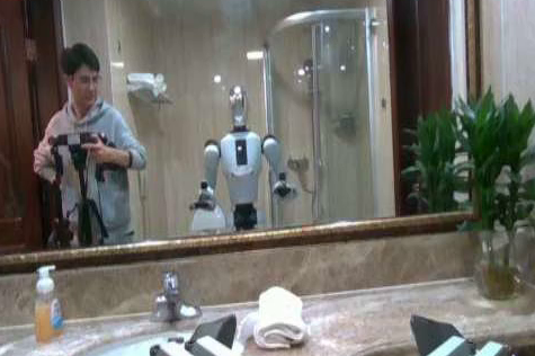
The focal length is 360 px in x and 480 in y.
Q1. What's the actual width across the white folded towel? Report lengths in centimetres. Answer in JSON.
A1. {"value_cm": 11.2}

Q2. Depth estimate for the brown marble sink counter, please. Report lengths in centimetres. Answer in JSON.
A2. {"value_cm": 92.9}

